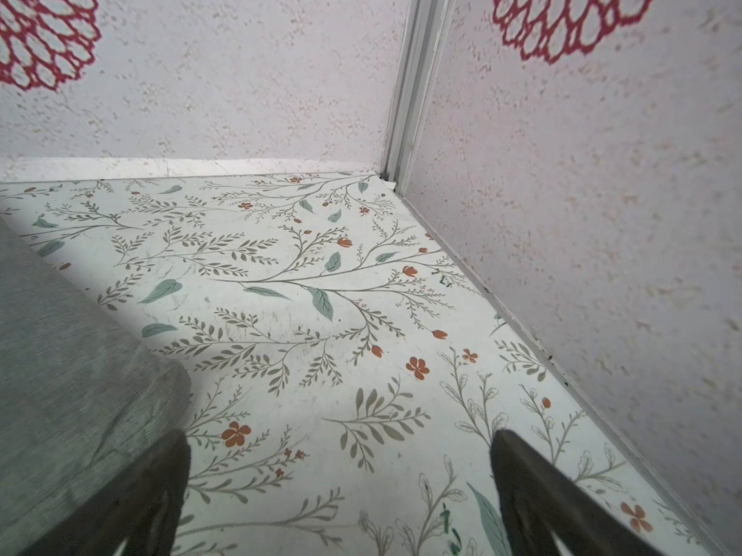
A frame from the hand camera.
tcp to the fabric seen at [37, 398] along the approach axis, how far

About 4.2 centimetres.

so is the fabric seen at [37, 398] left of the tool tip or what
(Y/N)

Y.

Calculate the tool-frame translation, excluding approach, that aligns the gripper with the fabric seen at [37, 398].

14.3 centimetres to the left and 2.6 centimetres down.

